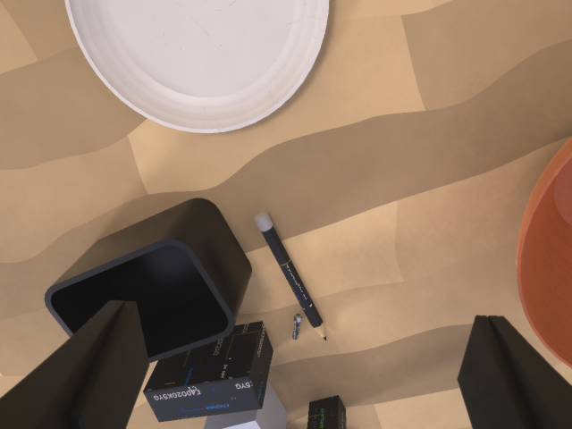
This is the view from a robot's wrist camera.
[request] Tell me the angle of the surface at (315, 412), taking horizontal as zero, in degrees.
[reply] 90°
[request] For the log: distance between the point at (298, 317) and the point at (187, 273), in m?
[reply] 0.079 m
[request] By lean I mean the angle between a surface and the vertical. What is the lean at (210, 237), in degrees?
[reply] 0°
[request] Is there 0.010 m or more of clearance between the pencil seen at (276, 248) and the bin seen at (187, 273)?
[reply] Yes
